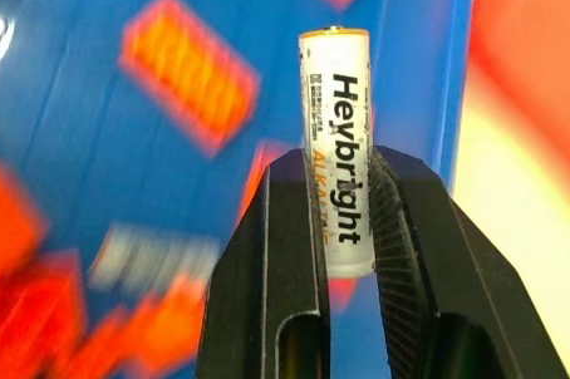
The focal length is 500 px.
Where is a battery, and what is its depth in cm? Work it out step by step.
Location: (335, 53)
Edge pixels: (333, 26), (343, 276)
Span in the image = √((343 − 333)² + (276 − 26)²) = 250 px
True span ≈ 4.7 cm
Depth = focal length × true span / span in the image = 500 × 4.7 / 250 = 9.4 cm
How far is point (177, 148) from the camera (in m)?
0.212
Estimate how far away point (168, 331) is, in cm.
18.9
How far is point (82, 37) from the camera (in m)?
0.209
